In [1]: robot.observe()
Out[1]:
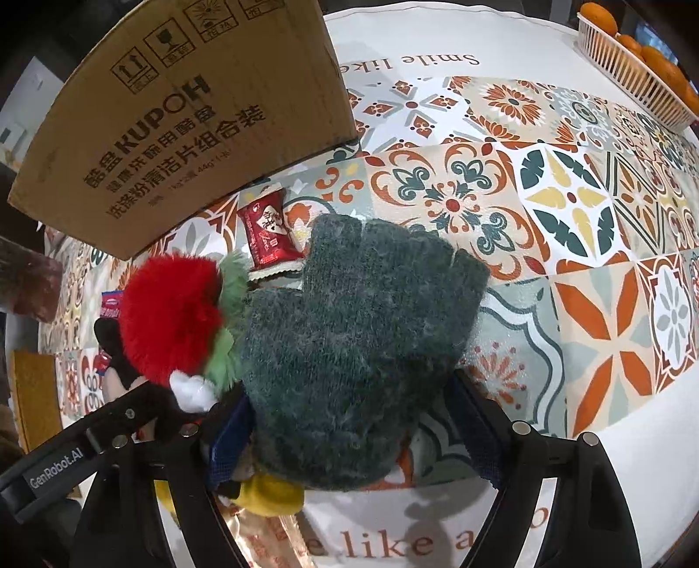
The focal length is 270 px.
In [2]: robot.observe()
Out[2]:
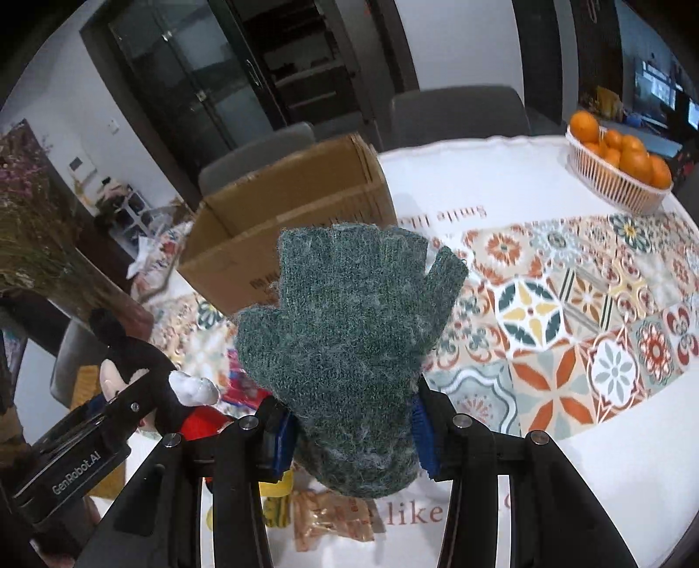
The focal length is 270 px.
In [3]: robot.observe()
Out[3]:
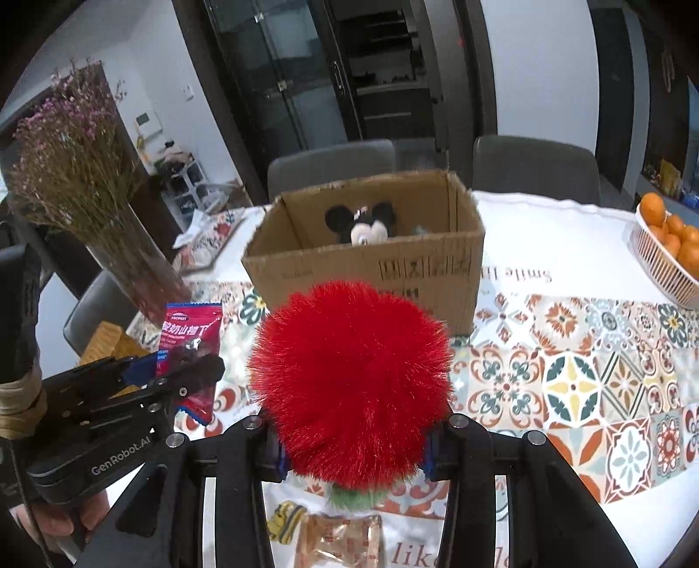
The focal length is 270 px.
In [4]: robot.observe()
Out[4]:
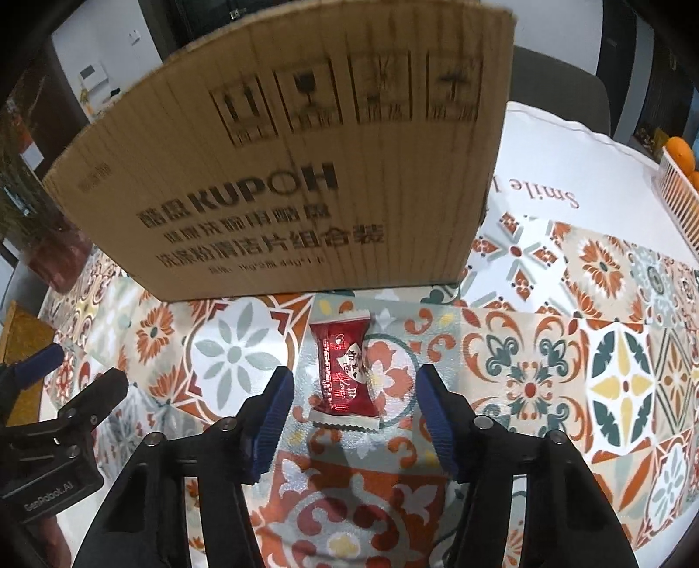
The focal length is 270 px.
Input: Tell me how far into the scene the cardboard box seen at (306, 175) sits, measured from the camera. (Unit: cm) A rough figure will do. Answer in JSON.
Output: {"answer_cm": 9}
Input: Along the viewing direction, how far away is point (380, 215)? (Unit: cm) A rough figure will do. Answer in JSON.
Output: {"answer_cm": 11}
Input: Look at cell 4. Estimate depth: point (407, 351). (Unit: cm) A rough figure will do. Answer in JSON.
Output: {"answer_cm": 15}
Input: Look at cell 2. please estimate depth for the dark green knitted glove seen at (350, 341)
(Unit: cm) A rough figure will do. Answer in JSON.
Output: {"answer_cm": 9}
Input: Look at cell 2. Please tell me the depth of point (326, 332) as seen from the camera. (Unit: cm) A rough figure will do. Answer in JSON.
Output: {"answer_cm": 9}
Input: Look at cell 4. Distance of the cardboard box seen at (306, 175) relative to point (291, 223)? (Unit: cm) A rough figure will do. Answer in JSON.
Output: {"answer_cm": 3}
